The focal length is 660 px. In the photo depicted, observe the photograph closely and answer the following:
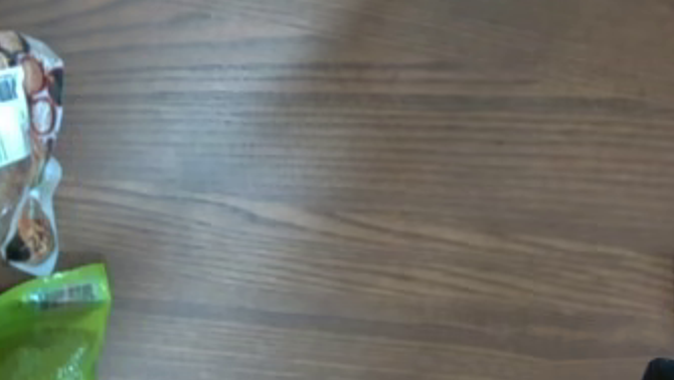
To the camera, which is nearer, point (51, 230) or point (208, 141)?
point (51, 230)

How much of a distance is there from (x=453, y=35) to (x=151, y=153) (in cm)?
23.7

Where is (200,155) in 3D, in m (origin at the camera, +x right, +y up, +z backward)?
(-0.091, 0.023, -0.425)

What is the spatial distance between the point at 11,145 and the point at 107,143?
0.076 meters

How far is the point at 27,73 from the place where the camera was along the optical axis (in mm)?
345

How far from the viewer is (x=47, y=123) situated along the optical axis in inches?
13.98

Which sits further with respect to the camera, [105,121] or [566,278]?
[566,278]

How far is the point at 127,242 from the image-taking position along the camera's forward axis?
0.410m

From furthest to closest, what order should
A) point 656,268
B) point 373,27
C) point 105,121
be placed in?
point 656,268 > point 373,27 > point 105,121

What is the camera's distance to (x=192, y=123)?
423mm

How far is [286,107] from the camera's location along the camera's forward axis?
0.445 metres

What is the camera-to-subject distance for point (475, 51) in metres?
0.495

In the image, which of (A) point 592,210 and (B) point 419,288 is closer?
(B) point 419,288

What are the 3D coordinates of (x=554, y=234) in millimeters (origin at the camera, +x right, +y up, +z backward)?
(165, -33, -519)

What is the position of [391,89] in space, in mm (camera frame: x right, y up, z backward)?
(38, 72, -472)

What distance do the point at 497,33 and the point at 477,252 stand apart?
16.5 cm

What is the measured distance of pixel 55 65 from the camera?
36.8 centimetres

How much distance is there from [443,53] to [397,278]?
0.168 metres

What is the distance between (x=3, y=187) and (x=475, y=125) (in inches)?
12.85

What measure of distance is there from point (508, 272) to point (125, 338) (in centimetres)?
28.1

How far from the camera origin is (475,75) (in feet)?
1.623

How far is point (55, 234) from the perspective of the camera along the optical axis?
0.386 m

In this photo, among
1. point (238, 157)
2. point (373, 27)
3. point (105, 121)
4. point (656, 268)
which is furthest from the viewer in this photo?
point (656, 268)
